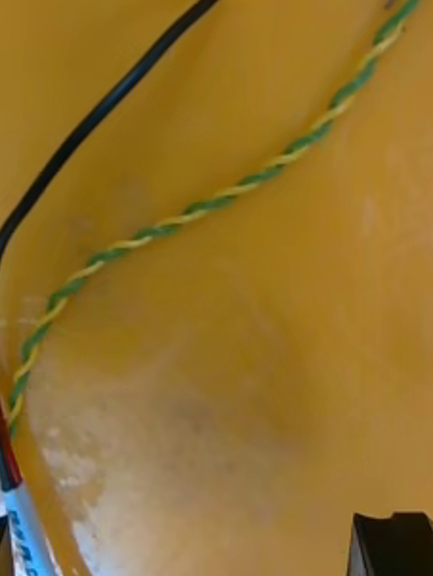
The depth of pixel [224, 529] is 5.5 in.
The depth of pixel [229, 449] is 5.2 in.
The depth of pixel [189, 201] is 4.4 in.
